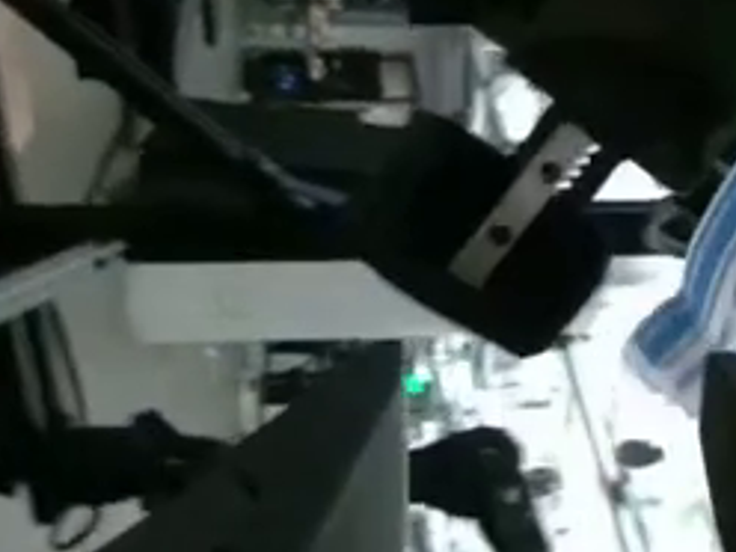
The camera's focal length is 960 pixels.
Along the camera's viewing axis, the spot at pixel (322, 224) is 702 millimetres out.
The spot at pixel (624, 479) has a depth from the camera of 4571 millimetres.
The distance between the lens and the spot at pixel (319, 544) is 67 millimetres.
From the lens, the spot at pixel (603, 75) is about 209 millimetres away.
